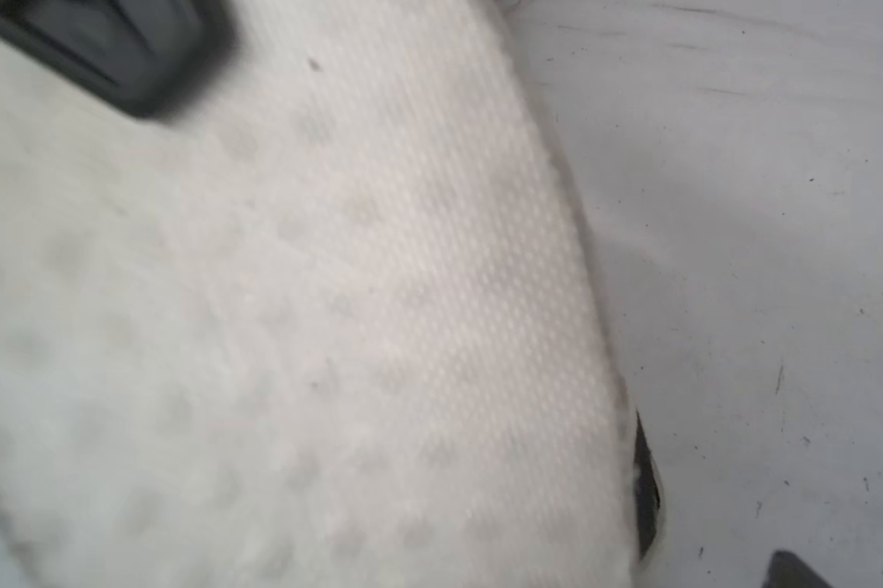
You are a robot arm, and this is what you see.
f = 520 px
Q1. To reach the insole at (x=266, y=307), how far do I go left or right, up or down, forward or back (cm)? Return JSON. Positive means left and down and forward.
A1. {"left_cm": 2.8, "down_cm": -5.9, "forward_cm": -1.1}

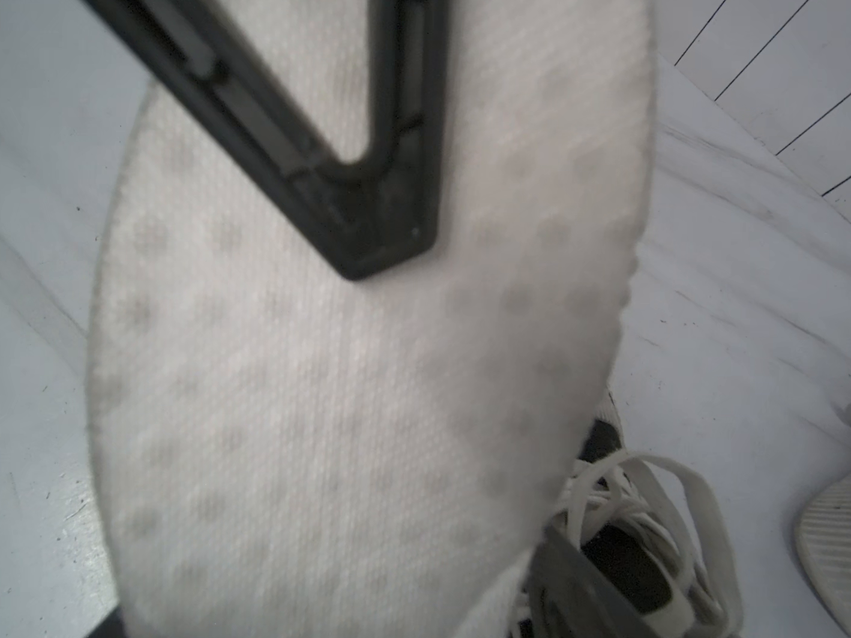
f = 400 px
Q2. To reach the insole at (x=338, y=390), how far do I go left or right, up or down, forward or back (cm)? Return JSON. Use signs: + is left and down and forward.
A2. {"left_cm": 0.5, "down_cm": -5.2, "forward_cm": -1.4}

